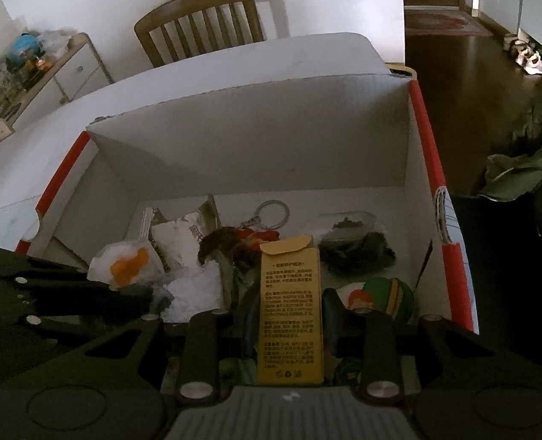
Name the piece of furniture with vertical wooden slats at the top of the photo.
A wooden chair.
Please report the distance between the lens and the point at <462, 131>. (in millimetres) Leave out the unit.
1220
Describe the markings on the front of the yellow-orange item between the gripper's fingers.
It is covered with rows of small dark printed characters.
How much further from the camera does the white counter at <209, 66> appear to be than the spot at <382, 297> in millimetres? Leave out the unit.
309
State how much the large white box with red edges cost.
Can't tell from the photo.
